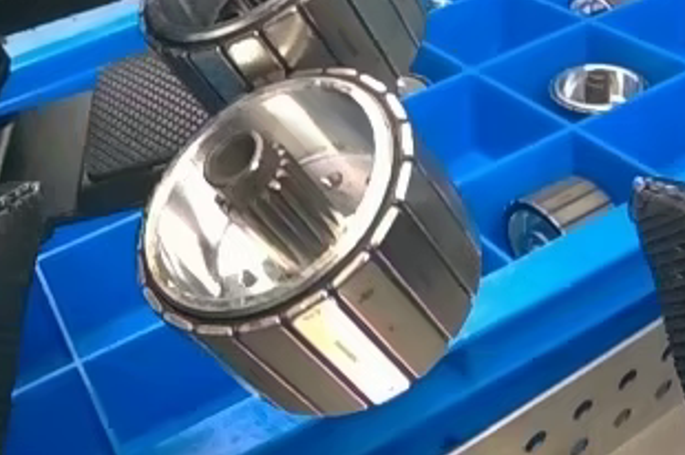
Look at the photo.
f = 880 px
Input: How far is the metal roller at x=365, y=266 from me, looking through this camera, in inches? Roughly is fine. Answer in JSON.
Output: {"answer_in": 4}
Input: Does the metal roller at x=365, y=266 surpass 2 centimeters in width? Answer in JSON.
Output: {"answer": true}
